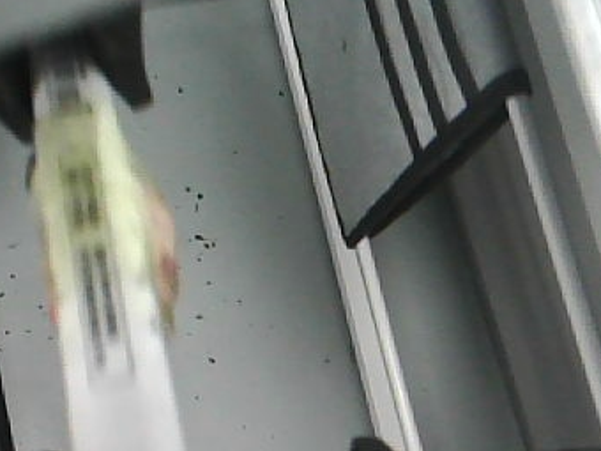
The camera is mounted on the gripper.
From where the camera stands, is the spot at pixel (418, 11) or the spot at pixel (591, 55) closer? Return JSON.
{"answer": "spot at pixel (591, 55)"}
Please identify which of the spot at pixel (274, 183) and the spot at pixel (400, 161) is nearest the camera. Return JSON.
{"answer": "spot at pixel (400, 161)"}
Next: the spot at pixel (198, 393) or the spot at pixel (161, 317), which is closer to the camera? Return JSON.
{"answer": "spot at pixel (161, 317)"}
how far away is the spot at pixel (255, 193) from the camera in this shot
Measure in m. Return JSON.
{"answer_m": 1.129}
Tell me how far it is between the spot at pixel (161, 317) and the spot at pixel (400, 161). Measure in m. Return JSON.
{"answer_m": 0.421}
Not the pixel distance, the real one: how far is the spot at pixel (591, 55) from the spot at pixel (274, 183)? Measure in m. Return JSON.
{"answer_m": 0.858}
